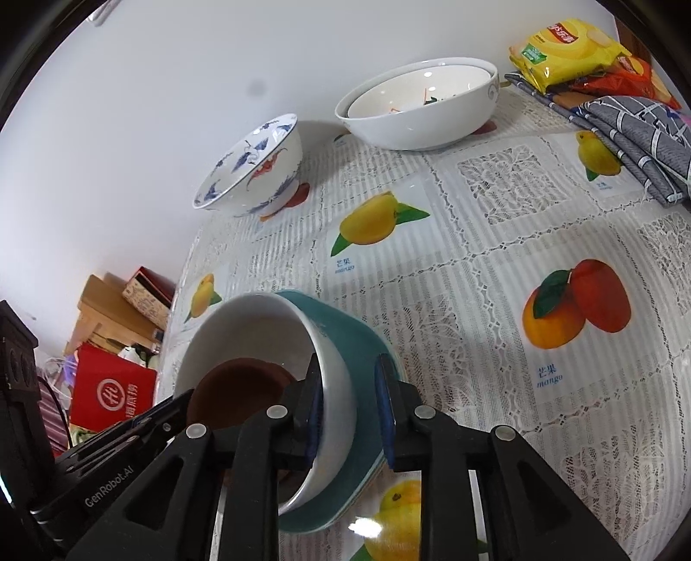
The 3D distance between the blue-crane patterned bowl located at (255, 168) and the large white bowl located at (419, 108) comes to 6.6 inches.
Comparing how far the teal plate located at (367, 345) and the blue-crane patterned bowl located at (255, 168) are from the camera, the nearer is the teal plate.
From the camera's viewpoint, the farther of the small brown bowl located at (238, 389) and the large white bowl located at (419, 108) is the large white bowl.
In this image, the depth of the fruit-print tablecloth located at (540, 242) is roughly 5.8 inches.
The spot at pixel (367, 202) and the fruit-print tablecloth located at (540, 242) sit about 6.2 inches from each other.
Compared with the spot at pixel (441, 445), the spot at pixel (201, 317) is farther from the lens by 9.2 inches.
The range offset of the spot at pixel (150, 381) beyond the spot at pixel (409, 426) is 19.0 inches.
